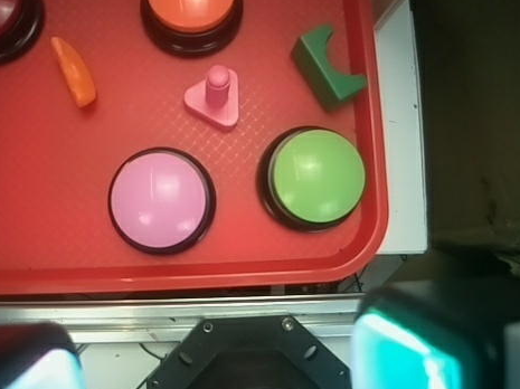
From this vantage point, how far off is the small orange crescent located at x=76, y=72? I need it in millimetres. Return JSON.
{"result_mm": 285}
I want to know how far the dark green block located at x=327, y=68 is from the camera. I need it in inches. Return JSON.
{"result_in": 11.4}
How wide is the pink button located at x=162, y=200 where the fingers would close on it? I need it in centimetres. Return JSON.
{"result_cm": 7.6}
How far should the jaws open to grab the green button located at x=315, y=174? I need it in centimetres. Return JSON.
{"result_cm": 7.6}
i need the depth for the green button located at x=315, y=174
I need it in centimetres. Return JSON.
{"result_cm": 27.4}
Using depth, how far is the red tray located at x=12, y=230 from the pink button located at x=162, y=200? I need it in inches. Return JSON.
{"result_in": 5.2}
